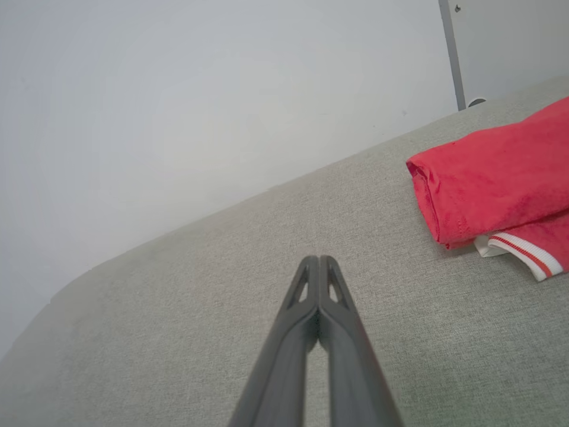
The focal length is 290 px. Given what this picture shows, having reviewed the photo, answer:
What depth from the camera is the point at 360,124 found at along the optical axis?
1.971ft

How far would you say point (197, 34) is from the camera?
1.780 feet

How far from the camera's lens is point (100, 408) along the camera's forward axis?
286mm

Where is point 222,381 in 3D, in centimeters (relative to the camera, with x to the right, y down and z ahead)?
(-4.8, 13.1, 23.5)

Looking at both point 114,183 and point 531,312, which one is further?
point 114,183

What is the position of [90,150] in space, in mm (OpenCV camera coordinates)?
(-438, -144, 706)

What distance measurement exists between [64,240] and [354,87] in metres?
0.795

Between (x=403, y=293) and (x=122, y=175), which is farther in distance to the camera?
(x=122, y=175)

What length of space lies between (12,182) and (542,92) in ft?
3.604

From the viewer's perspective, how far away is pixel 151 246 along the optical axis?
1.791 feet

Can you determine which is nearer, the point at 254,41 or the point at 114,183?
the point at 254,41

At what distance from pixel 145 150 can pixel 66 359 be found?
449mm

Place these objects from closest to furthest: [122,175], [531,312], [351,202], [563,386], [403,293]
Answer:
[563,386] → [531,312] → [403,293] → [351,202] → [122,175]

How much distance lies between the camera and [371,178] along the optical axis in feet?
1.123

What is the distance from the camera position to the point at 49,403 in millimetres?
335

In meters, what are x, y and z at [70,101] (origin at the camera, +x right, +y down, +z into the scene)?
(-0.440, -0.232, 0.638)

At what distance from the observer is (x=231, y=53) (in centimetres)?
55.5

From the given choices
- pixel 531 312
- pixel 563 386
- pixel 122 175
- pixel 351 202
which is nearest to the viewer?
pixel 563 386

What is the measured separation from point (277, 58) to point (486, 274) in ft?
1.693

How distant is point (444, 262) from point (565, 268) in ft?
0.235

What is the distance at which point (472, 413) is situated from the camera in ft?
0.457

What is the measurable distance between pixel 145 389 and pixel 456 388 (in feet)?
0.839

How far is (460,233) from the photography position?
184 millimetres
